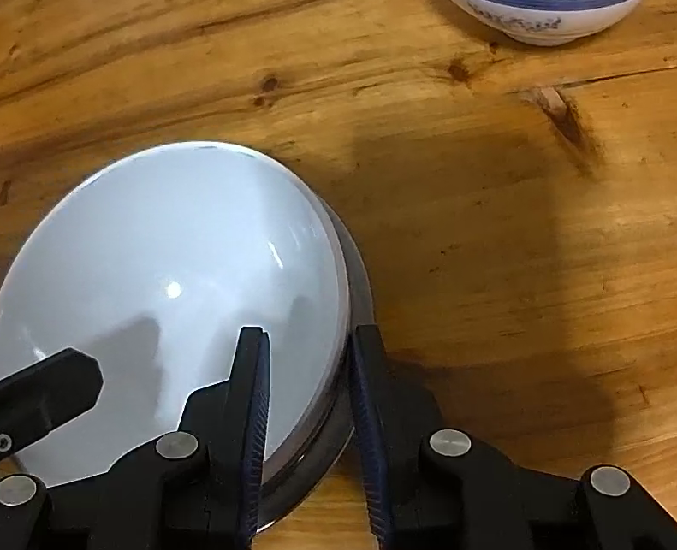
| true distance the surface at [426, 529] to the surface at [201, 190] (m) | 0.13 |
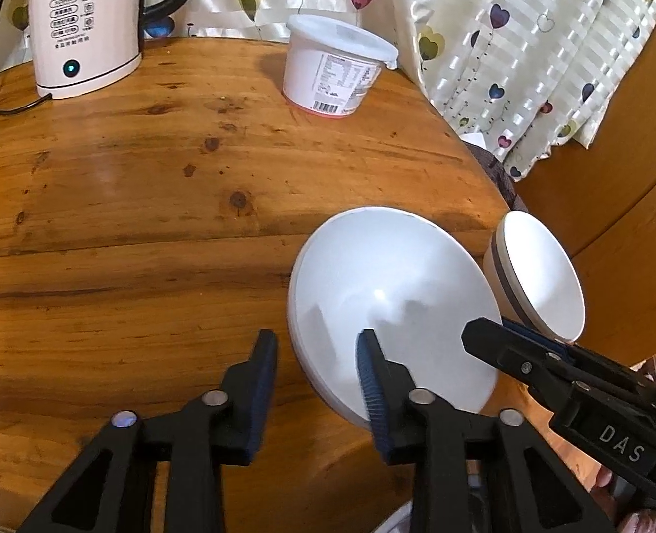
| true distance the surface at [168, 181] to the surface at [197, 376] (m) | 0.14 |
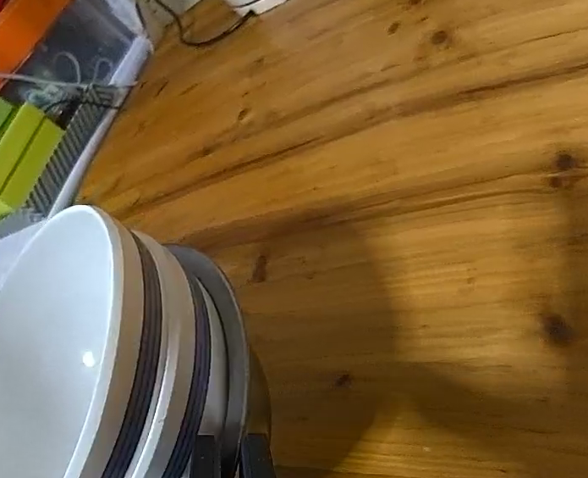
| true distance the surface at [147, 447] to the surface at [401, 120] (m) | 0.24 |
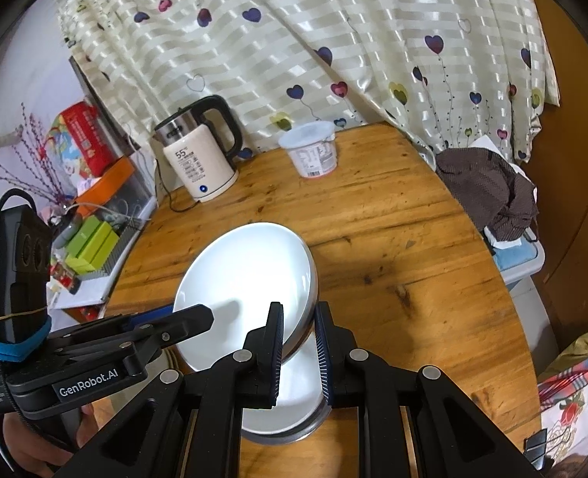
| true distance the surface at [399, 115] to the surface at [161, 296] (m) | 0.77 |
